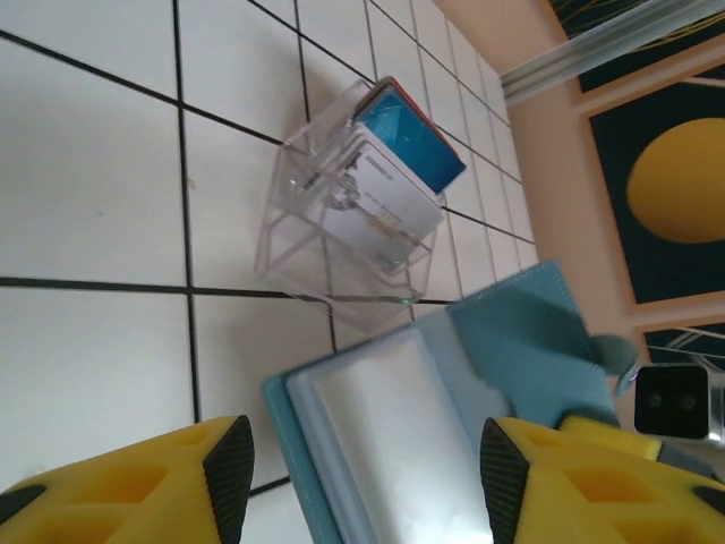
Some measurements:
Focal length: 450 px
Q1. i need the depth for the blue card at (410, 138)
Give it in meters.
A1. 0.276 m.

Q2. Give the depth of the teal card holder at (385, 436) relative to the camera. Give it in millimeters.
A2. 180 mm.

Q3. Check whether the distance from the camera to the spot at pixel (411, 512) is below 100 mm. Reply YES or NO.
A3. NO.

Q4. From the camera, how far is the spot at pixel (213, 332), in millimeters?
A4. 222 mm.

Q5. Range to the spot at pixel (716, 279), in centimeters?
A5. 60.7 cm.

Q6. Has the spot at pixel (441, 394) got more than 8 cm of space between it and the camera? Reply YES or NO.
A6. YES.

